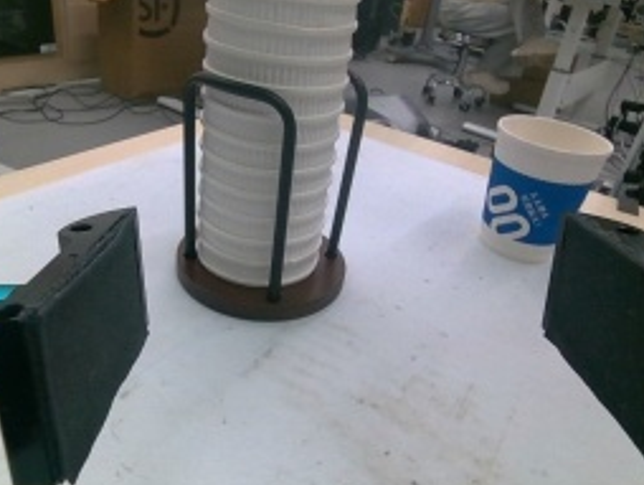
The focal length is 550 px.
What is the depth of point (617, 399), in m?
0.08
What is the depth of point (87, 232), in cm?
9.2
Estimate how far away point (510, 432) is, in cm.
26.3
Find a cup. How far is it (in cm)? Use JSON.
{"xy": [551, 153], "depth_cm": 35.8}
